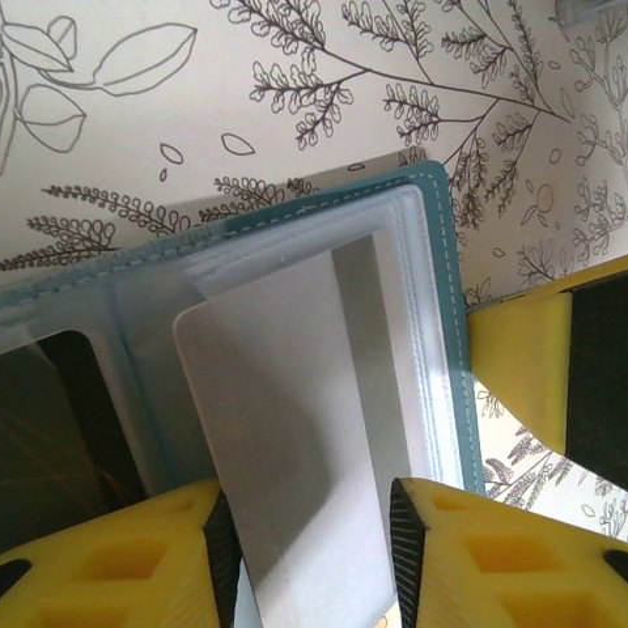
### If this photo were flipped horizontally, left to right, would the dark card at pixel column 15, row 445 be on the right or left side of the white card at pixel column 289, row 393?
right

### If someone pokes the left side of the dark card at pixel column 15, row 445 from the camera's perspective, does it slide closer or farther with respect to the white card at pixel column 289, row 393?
closer

